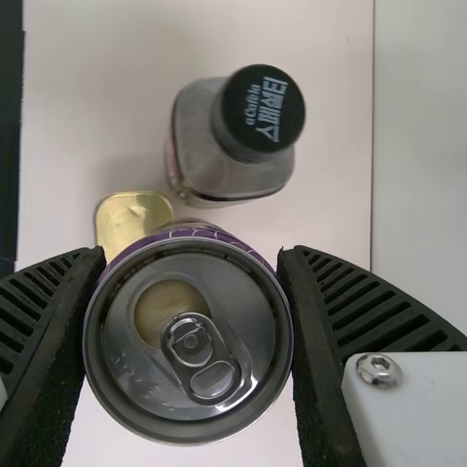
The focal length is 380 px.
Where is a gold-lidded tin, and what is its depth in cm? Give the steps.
Pixel: (127, 216)
Edge pixels: (95, 237), (161, 194)
Apparent span = √((161 − 95)² + (237 − 194)²) = 79 px
Actual span ≈ 5.2 cm
Distance from the camera = focal length × actual span ÷ apparent span = 380 × 5.2 ÷ 79 = 25.0 cm
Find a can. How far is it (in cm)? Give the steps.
Pixel: (188, 331)
Edge pixels: (138, 241), (234, 433)
Apparent span = √((234 − 138)² + (433 − 241)²) = 215 px
Actual span ≈ 5.6 cm
Distance from the camera = focal length × actual span ÷ apparent span = 380 × 5.6 ÷ 215 = 9.9 cm
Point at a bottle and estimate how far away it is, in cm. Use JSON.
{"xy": [235, 125], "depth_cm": 15.4}
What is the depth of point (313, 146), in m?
0.34
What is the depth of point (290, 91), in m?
0.16
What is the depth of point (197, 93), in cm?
19.0
